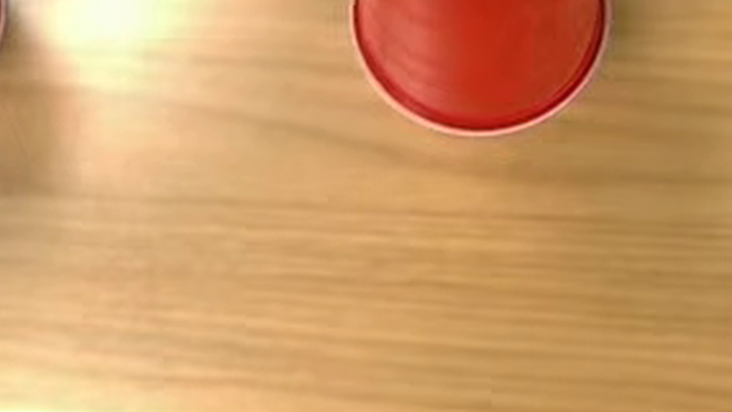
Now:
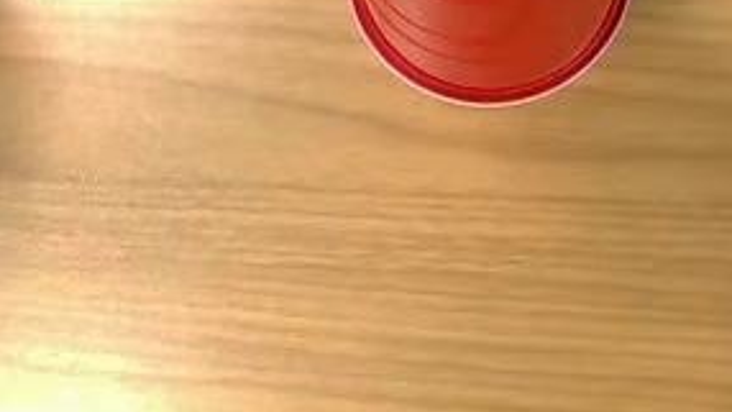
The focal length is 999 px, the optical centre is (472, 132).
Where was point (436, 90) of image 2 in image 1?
[429, 119]
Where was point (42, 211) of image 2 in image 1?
[67, 225]
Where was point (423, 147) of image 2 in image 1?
[418, 170]
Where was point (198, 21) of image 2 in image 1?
[215, 57]
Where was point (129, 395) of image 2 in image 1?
[143, 395]
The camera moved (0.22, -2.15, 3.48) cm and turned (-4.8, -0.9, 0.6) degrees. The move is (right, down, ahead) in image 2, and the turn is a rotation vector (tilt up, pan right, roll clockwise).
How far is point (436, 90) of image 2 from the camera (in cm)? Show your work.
Same point in image 1: (429, 119)
Lens distortion: small
With the camera's turn undone = (429, 119) rotated by (4.8, 0.9, -0.6) degrees = (444, 35)
Shift in y = 35 − 90 = -55 px
Pixels from centre = 35 − 132 = -97 px
Depth = (focal length × move down − pixels from centre × move ahead) ÷ shift = (999 × (-2.15) − (-97) × 3.48) ÷ (-55) = (-2147.85 − (-337.56)) ÷ (-55) = -1810.29 ÷ (-55) = 32.9 cm
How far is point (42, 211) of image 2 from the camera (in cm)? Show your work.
Same point in image 1: (67, 225)
Lens distortion: small
With the camera's turn undone = (67, 225) rotated by (4.8, 0.9, -0.6) degrees = (87, 145)
Shift in y = 145 − 211 = -66 px
Pixels from centre = 145 − 132 = 13 px
Depth = (focal length × move down − pixels from centre × move ahead) ÷ shift = (999 × (-2.15) − 13 × 3.48) ÷ (-66) = (-2147.85 − 45.24) ÷ (-66) = -2193.09 ÷ (-66) = 33.2 cm
